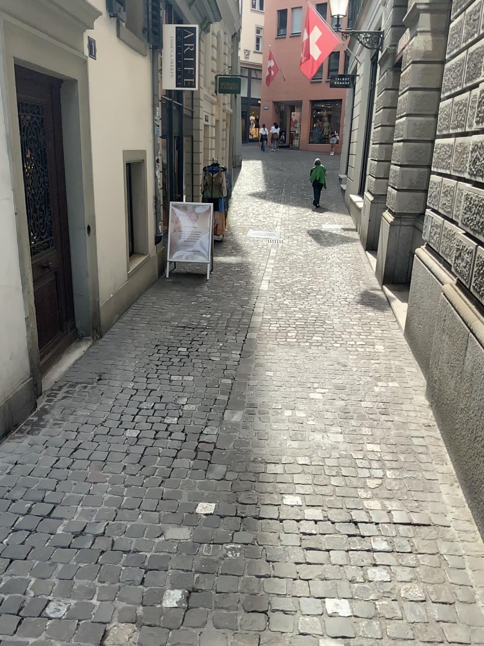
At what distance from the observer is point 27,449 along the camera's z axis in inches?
124

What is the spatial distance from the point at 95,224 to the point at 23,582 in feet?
10.6

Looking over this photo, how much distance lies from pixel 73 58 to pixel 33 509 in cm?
330

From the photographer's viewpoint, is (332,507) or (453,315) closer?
(332,507)

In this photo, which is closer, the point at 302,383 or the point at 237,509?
the point at 237,509

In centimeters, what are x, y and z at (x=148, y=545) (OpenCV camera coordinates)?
(-41, 103, 241)

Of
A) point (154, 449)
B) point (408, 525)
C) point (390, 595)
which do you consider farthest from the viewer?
point (154, 449)

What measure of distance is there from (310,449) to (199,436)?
2.33 feet

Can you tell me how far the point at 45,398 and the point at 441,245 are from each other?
3166 millimetres

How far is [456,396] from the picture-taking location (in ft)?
10.8

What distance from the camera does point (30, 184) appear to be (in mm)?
3502

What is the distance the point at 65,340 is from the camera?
4754 mm

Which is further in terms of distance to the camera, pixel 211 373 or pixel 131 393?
pixel 211 373

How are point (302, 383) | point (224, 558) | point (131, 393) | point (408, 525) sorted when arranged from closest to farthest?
1. point (224, 558)
2. point (408, 525)
3. point (131, 393)
4. point (302, 383)

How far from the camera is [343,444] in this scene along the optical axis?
11.0 ft

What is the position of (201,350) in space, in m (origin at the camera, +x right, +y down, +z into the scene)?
(-0.36, 0.32, 4.93)

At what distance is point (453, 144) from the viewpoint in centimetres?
396

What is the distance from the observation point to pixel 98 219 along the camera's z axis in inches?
190

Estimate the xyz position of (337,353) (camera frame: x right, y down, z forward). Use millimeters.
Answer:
(881, 340, 4879)

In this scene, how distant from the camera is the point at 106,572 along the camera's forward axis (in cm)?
223

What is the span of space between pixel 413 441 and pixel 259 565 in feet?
4.98

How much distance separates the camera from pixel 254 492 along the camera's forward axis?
112 inches

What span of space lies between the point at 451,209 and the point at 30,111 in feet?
9.92
